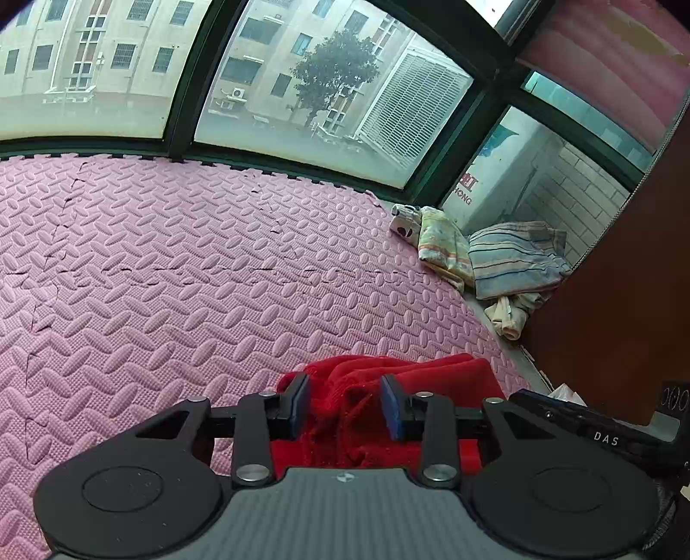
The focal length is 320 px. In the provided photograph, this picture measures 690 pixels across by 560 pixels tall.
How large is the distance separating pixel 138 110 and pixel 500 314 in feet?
2.42

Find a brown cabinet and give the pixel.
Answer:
(625, 280)

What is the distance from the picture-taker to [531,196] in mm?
1007

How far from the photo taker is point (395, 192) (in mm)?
793

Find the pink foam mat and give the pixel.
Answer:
(194, 280)

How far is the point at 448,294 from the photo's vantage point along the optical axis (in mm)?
532

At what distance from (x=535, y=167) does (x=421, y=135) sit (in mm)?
503

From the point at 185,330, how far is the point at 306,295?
0.15 meters

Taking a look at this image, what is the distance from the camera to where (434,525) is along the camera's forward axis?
0.05 metres

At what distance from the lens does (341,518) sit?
0.159 feet

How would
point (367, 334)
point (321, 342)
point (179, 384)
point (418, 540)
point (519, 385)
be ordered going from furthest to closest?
point (519, 385)
point (367, 334)
point (321, 342)
point (179, 384)
point (418, 540)

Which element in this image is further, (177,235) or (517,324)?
(517,324)

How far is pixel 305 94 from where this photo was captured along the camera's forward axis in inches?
20.51

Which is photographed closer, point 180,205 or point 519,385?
point 180,205

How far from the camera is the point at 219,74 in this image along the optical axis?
1.356 ft

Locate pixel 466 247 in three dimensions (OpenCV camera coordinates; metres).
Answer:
(0.251, -0.119, 0.634)

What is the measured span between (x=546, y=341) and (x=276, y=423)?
0.56 m

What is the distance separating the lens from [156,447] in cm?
6.2

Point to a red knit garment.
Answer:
[355, 413]

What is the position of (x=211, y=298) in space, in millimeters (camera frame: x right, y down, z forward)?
(-134, -5, 297)
